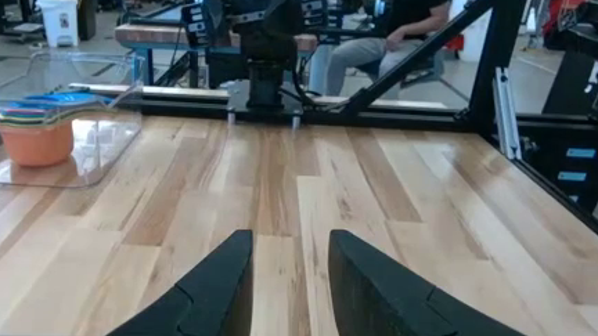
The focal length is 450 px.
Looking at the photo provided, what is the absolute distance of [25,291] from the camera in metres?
0.33

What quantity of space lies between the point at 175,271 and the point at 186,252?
2.9 cm

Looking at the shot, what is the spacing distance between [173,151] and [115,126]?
89mm

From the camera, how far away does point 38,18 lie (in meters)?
4.53

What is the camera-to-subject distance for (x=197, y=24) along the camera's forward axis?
567mm

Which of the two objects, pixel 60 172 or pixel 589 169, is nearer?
pixel 60 172

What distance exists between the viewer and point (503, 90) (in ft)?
2.39

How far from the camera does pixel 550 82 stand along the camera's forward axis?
3953mm

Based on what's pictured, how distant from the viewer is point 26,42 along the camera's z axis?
176.46 inches

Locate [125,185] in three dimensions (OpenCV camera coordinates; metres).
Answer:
(-0.204, 0.021, 0.508)

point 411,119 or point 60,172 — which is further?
point 411,119

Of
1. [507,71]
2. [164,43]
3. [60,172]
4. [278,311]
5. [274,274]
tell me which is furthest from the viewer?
[164,43]

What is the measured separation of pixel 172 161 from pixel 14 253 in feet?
0.79

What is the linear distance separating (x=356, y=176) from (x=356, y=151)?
85 mm

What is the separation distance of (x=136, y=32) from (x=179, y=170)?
4.256ft

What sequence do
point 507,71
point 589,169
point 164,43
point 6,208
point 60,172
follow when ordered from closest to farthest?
point 6,208, point 60,172, point 507,71, point 589,169, point 164,43

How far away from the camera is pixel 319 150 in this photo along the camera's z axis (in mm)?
661

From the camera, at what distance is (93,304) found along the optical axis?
32.8 cm

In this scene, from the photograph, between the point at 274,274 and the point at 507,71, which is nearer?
the point at 274,274

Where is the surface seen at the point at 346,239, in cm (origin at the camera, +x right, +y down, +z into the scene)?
(1.0, 1.6, 10.1)

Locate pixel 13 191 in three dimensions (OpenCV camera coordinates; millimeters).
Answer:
(-319, 26, 469)

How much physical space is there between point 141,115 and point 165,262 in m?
0.40

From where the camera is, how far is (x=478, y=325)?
6.5 centimetres
